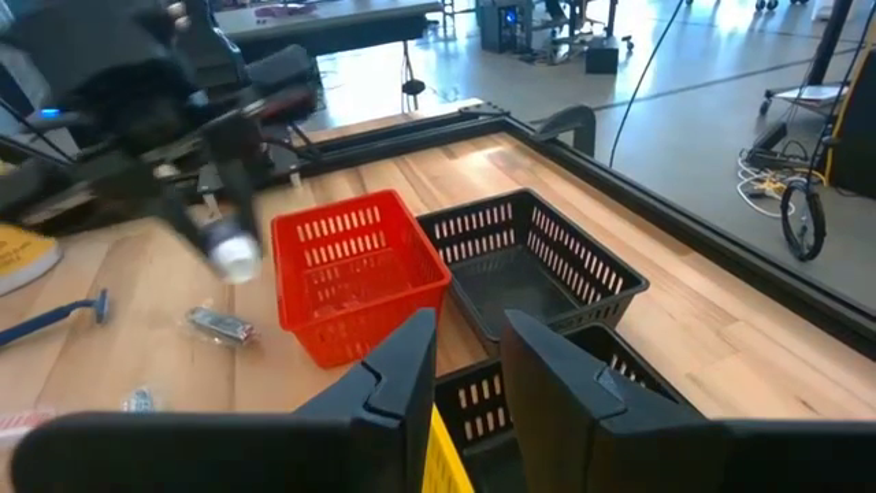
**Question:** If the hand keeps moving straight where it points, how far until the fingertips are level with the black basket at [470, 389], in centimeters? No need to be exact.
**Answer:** 10

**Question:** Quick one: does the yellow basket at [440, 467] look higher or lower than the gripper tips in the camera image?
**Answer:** lower

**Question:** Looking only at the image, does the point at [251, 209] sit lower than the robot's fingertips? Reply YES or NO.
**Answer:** NO

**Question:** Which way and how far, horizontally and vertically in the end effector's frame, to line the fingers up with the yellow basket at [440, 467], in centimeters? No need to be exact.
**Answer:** left 1, down 11

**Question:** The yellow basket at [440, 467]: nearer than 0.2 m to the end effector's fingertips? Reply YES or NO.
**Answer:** YES

